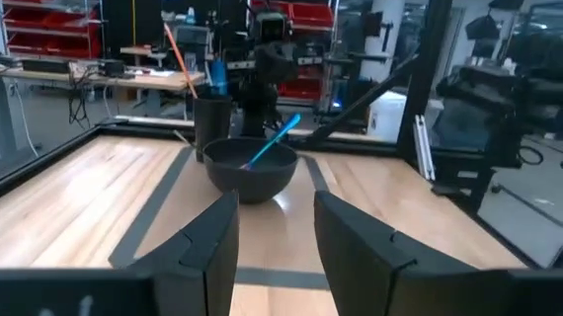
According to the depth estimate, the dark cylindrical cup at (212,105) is 23.1 inches from the camera.
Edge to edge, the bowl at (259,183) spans 5.0 inches.
